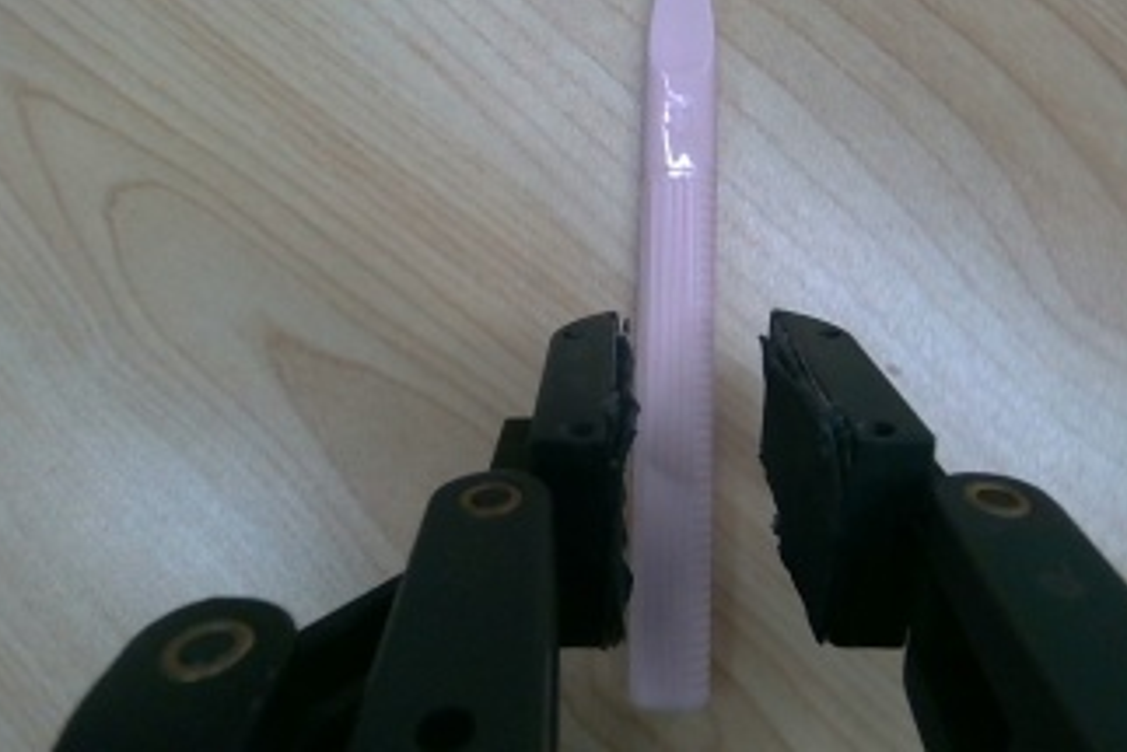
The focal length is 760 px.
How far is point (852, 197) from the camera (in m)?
0.131
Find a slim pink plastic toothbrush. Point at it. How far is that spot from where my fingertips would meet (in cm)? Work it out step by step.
Where the fingertips would meet: pixel (688, 390), depth ≈ 11.2 cm
Slim pink plastic toothbrush: pixel (677, 208), depth ≈ 13.1 cm
Ahead = object depth - fingertip depth = 13.1 - 11.2 = 1.9 cm
Right of the fingertips ≈ 0.0 cm
Down from the fingertips ≈ -3.0 cm
Total distance = sqrt(ahead^2 + right^2 + down^2) = sqrt(1.9^2 + 0.0^2 + (-3.0)^2) = 3.6 cm
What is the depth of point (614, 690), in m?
0.125
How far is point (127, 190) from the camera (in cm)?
14.0
